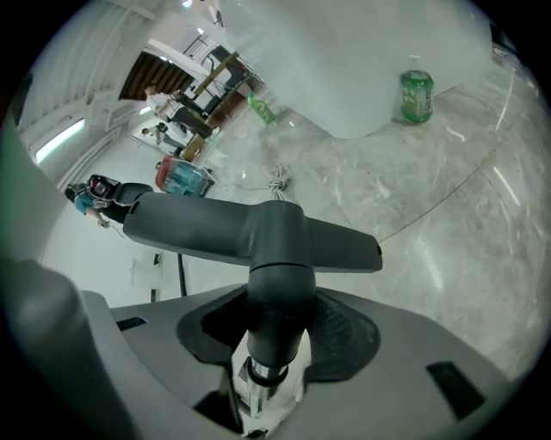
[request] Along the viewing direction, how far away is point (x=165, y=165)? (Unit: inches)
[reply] Point (x=165, y=165) lies at roughly 31.0 inches from the camera.
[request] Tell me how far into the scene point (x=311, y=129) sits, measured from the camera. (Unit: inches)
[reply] The z-distance from the camera to point (x=311, y=129) is 19.9 inches.
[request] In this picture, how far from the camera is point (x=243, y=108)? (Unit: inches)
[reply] Point (x=243, y=108) appears at a camera distance of 65.2 inches.
